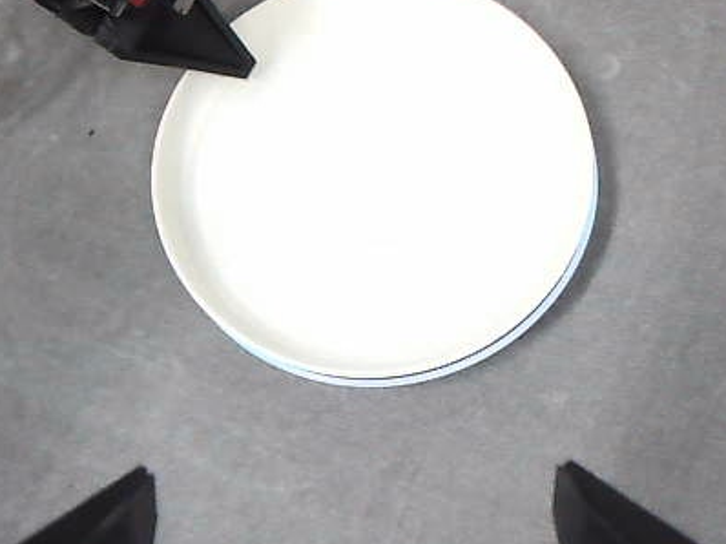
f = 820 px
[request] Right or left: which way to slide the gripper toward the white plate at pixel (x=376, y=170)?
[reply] right
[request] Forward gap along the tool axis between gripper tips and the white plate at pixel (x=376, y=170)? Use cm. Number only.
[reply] 30.4
